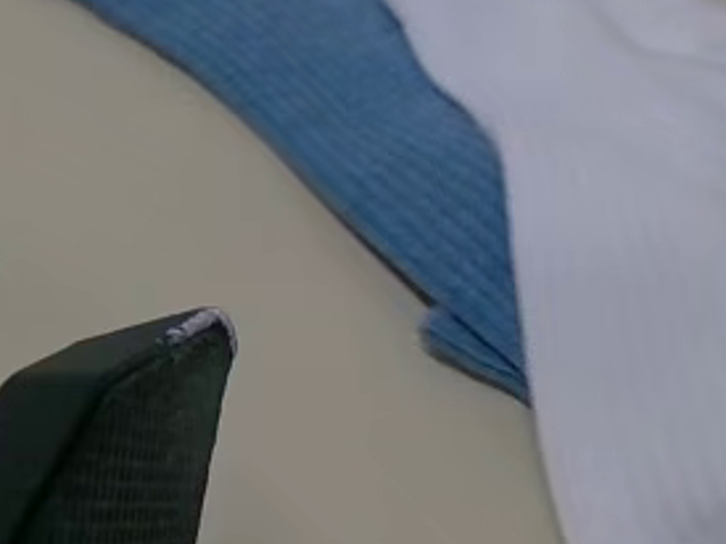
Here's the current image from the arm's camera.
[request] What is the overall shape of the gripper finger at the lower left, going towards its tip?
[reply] Tapered, like a wedge
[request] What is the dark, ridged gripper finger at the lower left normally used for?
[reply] Gripping and holding objects
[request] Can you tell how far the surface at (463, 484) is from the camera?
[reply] 16.6 centimeters
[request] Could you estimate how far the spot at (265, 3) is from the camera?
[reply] 23.5 centimeters
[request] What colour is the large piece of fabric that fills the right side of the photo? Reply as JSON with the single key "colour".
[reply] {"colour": "white"}
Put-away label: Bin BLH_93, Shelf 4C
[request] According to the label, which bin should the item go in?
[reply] BLH_93
